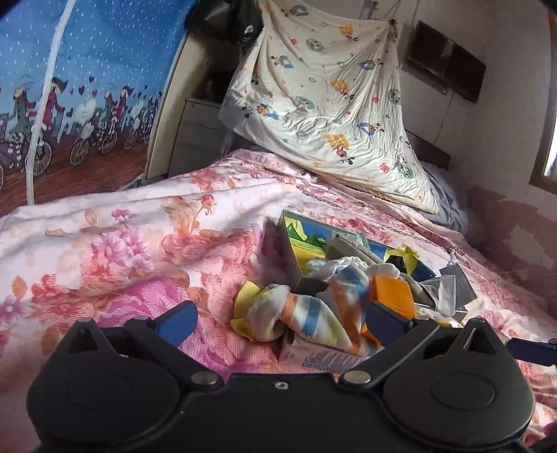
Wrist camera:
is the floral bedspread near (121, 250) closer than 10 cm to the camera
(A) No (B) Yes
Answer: (A) No
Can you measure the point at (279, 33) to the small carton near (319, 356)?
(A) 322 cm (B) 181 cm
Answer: (B) 181 cm
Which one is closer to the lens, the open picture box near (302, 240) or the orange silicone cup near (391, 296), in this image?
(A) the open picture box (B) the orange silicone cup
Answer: (B) the orange silicone cup
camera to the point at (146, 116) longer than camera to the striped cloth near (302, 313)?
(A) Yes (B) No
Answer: (A) Yes
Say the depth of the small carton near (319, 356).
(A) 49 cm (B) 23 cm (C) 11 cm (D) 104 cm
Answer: (B) 23 cm
